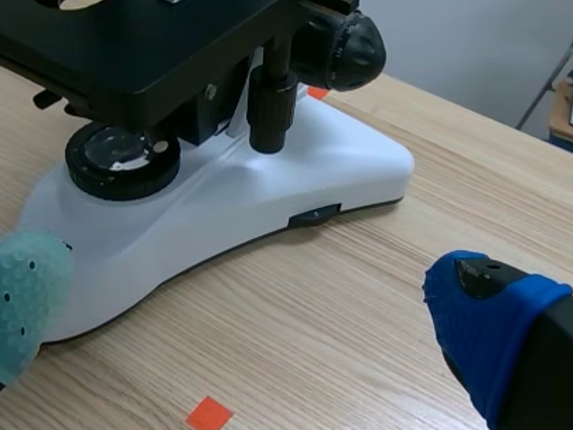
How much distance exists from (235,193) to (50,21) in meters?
0.154

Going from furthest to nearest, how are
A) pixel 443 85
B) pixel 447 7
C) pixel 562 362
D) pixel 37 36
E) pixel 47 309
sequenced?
1. pixel 443 85
2. pixel 447 7
3. pixel 37 36
4. pixel 47 309
5. pixel 562 362

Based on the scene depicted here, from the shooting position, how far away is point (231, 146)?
14.20 inches

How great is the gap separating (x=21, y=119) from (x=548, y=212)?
44.1 cm

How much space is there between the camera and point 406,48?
142.6 cm

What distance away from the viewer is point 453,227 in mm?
432

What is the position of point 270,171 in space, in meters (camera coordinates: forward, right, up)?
(0.367, -0.010, 0.028)

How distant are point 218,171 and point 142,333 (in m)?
0.110

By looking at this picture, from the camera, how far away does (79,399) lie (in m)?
0.304

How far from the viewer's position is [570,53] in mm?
1236

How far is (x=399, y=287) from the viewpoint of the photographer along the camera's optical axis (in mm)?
384

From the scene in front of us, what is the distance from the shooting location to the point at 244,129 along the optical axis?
0.360 meters

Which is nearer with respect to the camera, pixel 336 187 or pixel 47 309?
pixel 47 309

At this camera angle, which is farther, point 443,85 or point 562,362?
point 443,85

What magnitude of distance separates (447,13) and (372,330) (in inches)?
46.39

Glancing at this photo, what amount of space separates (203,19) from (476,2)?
49.15 inches

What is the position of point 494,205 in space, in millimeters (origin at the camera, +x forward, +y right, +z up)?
(453, 170, 7)

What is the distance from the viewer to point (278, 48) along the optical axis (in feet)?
0.934

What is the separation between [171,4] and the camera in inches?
9.40

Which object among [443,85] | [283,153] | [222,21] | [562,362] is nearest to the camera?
[562,362]

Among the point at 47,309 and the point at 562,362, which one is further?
the point at 47,309

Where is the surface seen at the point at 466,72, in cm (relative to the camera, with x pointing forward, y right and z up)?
(142.8, 45.6, 35.9)

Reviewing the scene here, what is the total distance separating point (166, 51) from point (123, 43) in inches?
0.66
